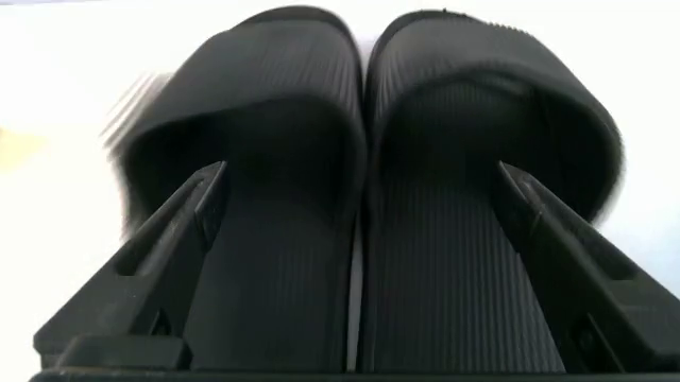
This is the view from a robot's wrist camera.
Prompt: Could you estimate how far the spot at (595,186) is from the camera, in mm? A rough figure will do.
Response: 151 millimetres

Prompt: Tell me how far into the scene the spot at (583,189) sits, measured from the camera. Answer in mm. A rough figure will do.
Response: 158 millimetres

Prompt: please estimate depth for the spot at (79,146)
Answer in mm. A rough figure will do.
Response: 243 millimetres

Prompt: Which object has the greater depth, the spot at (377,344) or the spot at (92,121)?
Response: the spot at (92,121)

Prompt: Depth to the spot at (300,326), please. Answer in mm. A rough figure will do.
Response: 172 millimetres

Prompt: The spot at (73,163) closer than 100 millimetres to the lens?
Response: no

